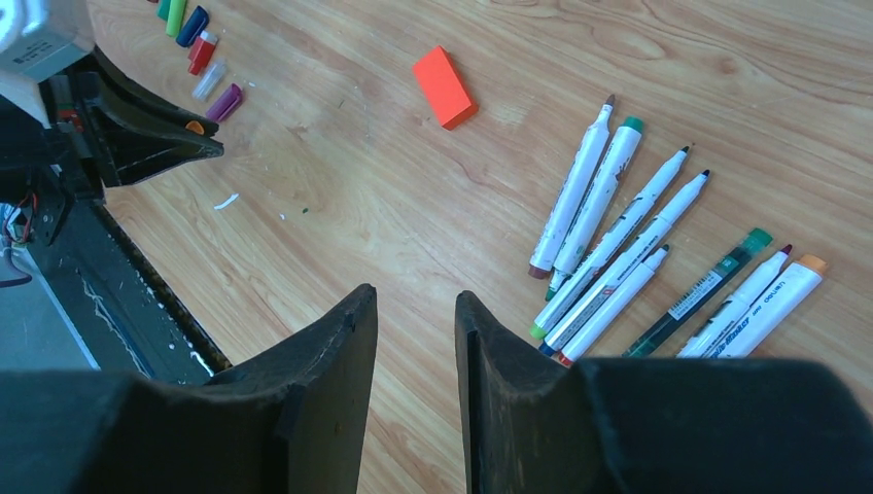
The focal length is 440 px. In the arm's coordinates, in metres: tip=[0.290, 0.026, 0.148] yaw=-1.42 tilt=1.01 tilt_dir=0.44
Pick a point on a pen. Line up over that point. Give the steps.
Pen: pixel (759, 239)
Where the gripper would land: (515, 287)
Offset right in the picture ≈ 0.124 m
Offset up in the picture ≈ 0.024 m
Picture right, in the arm's axes = (cos(yaw), sin(yaw)) = (cos(-1.42), sin(-1.42)) = (0.150, -0.989)
Picture up, in the arm's axes = (-sin(yaw), cos(yaw)) = (0.989, 0.150)
Move = offset right · picture right + offset up · picture up = 0.124 · (0.150, -0.989) + 0.024 · (0.989, 0.150) = (0.042, -0.119) m
Goal = tip + move = (0.290, 0.026) + (0.042, -0.119) = (0.332, -0.093) m
Distance to move = √(0.042² + (-0.119)²) = 0.126 m
Lined up before moving (within 0.02 m)? 0.126 ≥ 0.02, so no
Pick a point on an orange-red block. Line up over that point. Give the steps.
Orange-red block: pixel (434, 71)
Where the gripper would land: (515, 287)
Offset right in the picture ≈ -0.047 m
Offset up in the picture ≈ 0.142 m
Picture right, in the arm's axes = (cos(yaw), sin(yaw)) = (cos(-1.42), sin(-1.42)) = (0.150, -0.989)
Picture up, in the arm's axes = (-sin(yaw), cos(yaw)) = (0.989, 0.150)
Move = offset right · picture right + offset up · picture up = -0.047 · (0.150, -0.989) + 0.142 · (0.989, 0.150) = (0.133, 0.068) m
Goal = tip + move = (0.290, 0.026) + (0.133, 0.068) = (0.423, 0.094) m
Distance to move = √(0.133² + 0.068²) = 0.149 m
Lined up before moving (within 0.02 m)? 0.149 ≥ 0.02, so no
